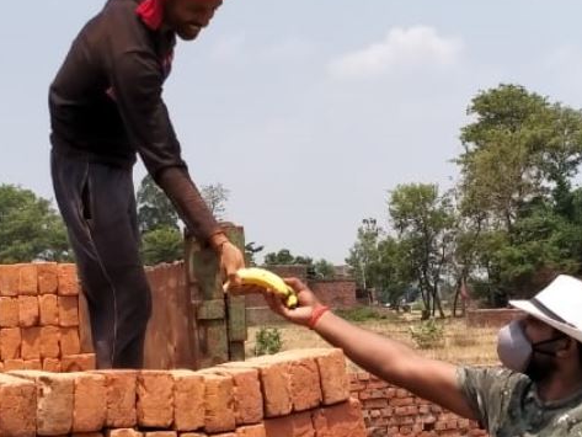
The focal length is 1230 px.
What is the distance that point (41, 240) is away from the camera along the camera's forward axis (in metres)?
63.5

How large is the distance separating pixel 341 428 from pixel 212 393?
0.52 meters

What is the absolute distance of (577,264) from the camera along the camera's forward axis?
39774mm

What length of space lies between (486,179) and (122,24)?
39.4 m

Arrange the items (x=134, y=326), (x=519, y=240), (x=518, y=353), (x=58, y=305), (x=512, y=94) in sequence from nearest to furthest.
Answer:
(x=518, y=353) → (x=134, y=326) → (x=58, y=305) → (x=519, y=240) → (x=512, y=94)

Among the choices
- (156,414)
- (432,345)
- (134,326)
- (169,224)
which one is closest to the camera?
(156,414)

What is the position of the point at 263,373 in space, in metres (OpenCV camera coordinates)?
(-0.08, 0.48, 3.78)

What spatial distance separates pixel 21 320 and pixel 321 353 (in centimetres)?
415

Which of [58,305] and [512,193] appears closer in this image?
[58,305]

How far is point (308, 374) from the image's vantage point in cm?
388

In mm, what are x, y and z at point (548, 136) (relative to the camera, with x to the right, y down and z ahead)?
(9363, -2996, 44787)

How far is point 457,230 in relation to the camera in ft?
143

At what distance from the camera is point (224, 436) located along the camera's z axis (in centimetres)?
369

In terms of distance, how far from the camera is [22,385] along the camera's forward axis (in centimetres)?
349

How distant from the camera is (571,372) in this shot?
9.95 ft

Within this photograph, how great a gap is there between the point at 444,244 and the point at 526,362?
41595 millimetres

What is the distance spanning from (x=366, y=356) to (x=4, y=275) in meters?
4.67

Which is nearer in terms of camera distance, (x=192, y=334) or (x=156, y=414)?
(x=156, y=414)

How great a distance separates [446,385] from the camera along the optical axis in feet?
11.2

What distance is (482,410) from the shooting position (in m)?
3.31

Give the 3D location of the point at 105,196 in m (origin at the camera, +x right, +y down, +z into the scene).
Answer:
(-0.66, -0.08, 4.36)

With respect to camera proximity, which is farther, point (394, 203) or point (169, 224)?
point (169, 224)

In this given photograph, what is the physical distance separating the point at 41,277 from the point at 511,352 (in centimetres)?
524
